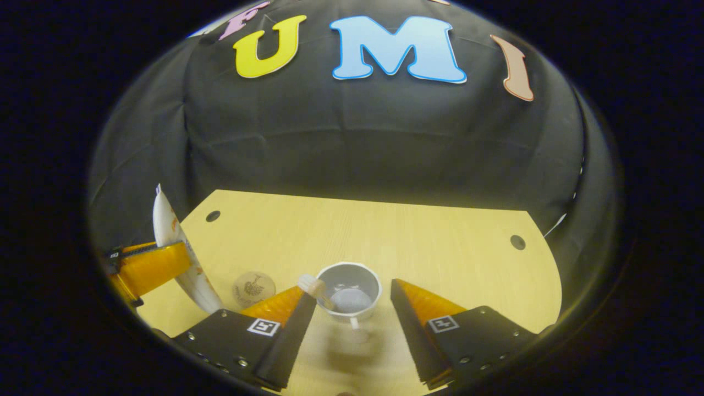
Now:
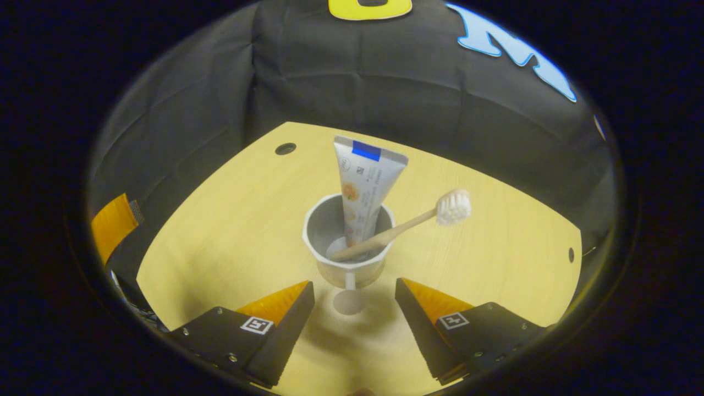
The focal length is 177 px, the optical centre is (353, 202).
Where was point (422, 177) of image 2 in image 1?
[308, 221]
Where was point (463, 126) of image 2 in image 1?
[353, 162]
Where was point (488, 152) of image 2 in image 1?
[385, 178]
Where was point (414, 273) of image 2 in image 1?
hidden
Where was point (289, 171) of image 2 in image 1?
[217, 235]
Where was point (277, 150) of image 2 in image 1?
[207, 218]
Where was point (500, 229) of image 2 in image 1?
[390, 248]
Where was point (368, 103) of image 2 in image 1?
[273, 161]
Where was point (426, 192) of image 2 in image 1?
[310, 233]
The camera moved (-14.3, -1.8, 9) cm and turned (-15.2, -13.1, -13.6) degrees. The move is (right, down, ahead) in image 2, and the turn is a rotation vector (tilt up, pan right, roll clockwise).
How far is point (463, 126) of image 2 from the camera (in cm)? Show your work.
Same point in image 1: (353, 162)
Lens distortion: too large to triangulate
Depth by eye ≈ 38.5 cm
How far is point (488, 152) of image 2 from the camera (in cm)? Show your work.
Same point in image 1: (385, 178)
Lens distortion: too large to triangulate
Depth by eye ≈ 39.3 cm
